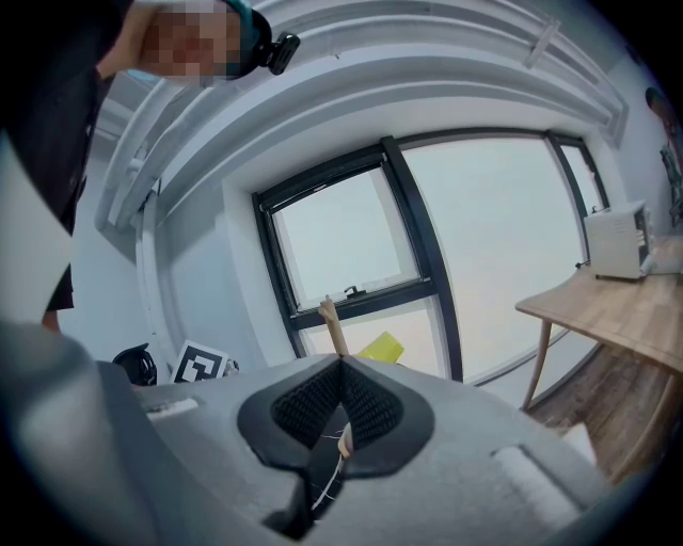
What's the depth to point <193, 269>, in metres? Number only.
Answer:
0.778
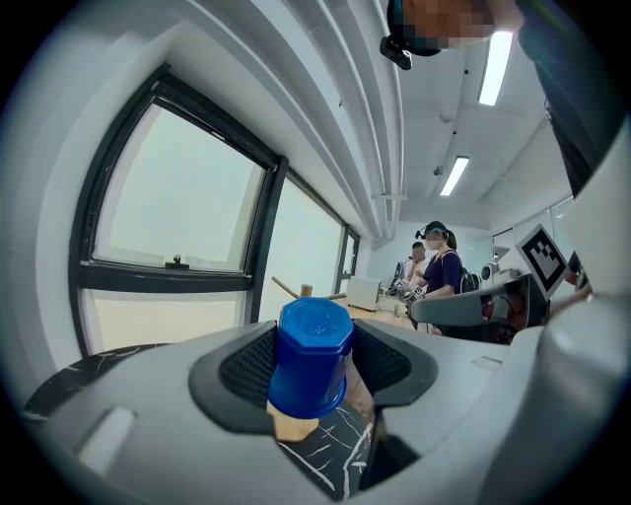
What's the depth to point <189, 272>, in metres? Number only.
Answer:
0.590
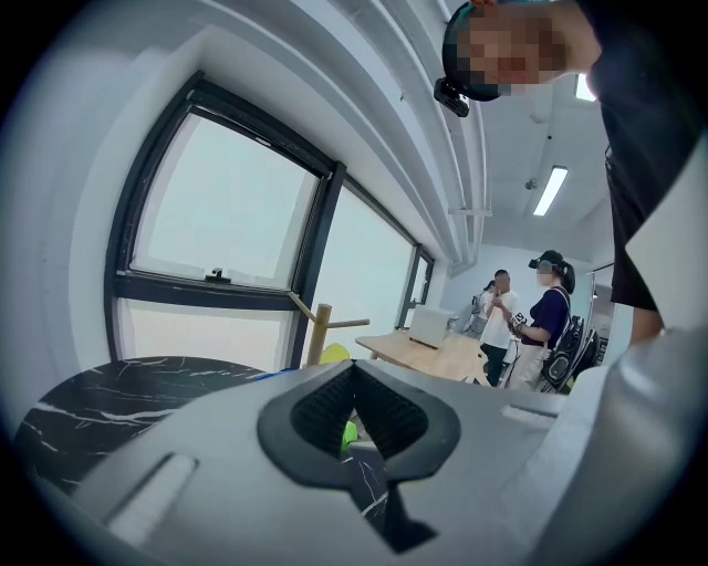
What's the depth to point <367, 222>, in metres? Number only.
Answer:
1.401
